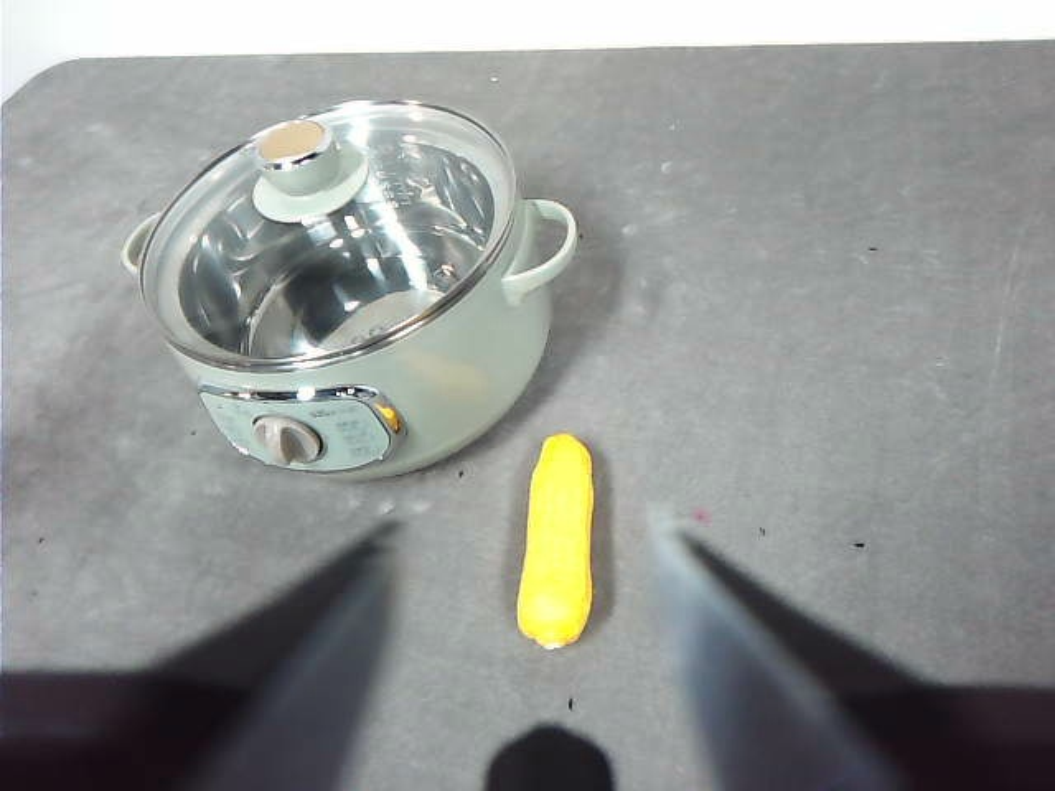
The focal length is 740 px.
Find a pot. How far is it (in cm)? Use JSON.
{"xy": [346, 280], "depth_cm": 57.3}
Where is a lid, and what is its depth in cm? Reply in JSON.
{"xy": [248, 272], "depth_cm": 53.3}
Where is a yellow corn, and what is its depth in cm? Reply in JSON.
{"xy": [554, 597], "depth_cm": 39.4}
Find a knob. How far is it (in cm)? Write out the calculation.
Location: (290, 440)
Edges: (257, 440), (320, 440)
Size in pixels = 320 - 257 = 63 px
Real size ~ 3.8 cm
Distance = focal length * real size / size in pixels = 740 * 3.8 / 63 = 44.6 cm
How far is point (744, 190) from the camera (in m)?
0.613
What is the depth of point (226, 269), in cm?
51.7
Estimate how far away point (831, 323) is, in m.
0.517
